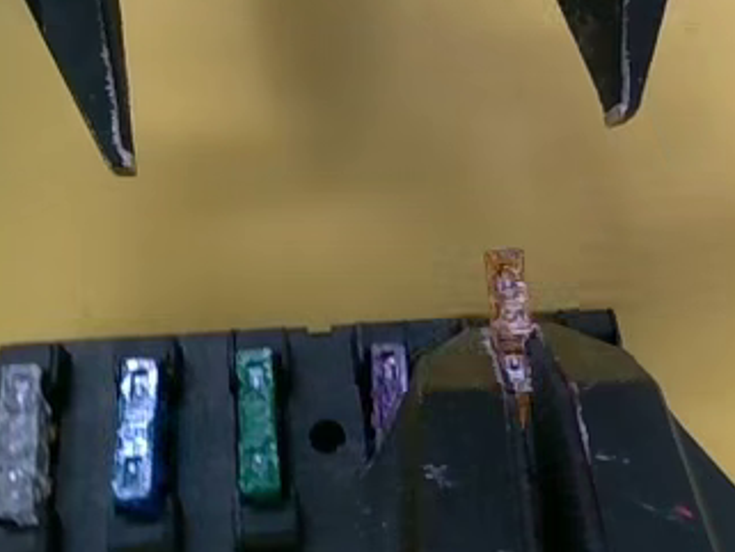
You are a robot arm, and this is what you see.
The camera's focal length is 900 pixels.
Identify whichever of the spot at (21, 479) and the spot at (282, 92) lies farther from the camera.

The spot at (282, 92).

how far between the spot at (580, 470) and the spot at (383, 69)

~13.5 centimetres.

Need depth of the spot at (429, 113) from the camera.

~18.5 centimetres.

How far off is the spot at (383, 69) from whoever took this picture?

~18.9 centimetres.

